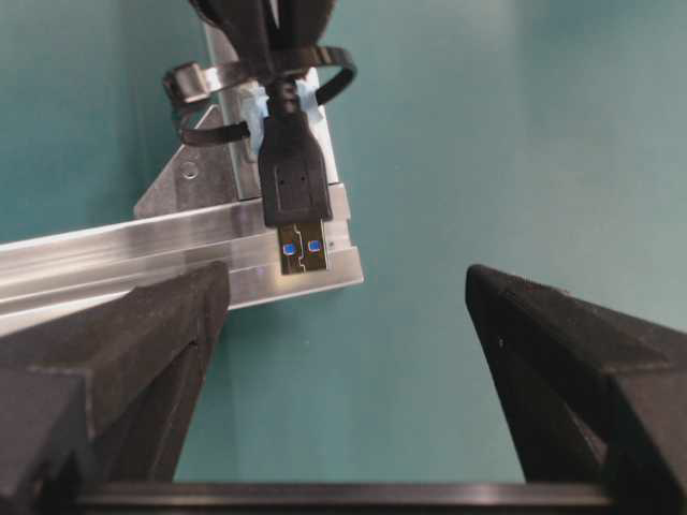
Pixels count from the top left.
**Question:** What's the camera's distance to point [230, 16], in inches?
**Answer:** 5.3 inches.

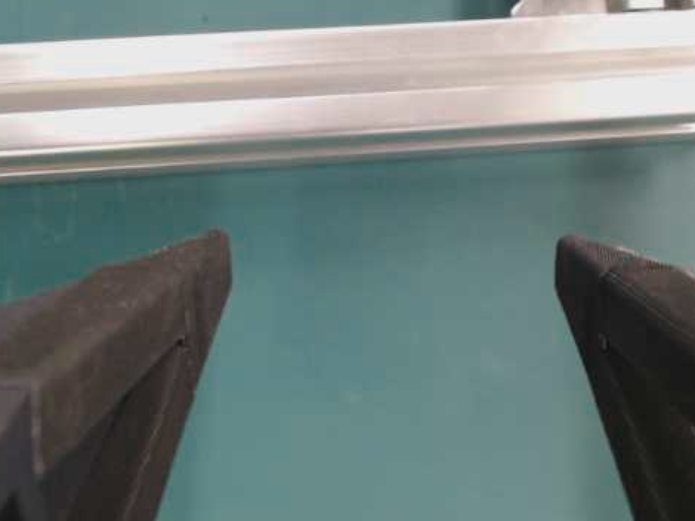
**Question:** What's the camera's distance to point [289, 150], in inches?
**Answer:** 10.1 inches.

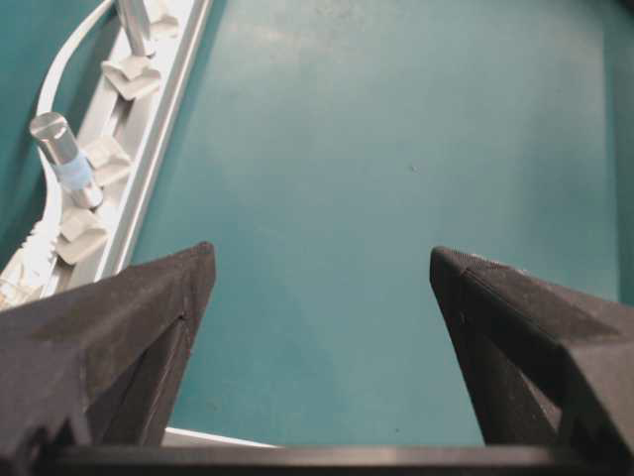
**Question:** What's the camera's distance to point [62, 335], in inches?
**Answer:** 3.7 inches.

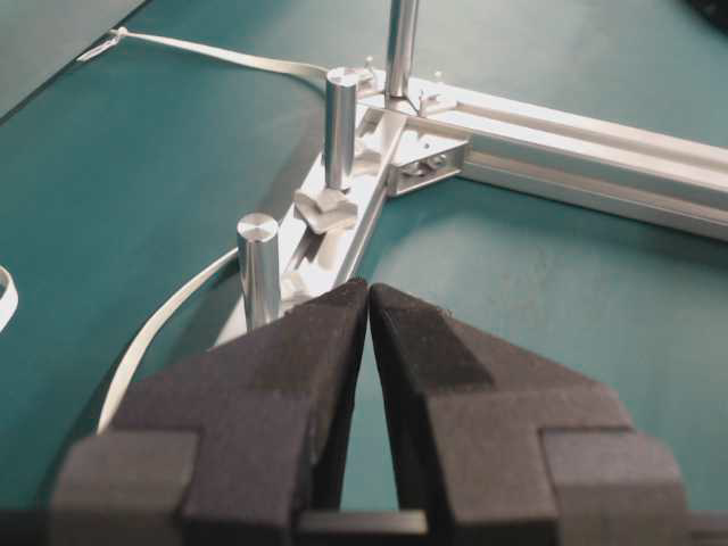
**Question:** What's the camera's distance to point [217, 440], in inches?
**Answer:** 3.5 inches.

